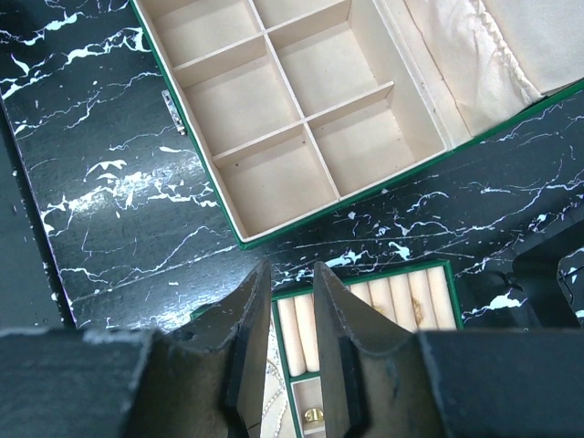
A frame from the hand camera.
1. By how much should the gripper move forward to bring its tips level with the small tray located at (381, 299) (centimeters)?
5.8
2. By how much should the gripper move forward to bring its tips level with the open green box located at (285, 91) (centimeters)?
20.0
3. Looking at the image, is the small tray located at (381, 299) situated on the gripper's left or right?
right
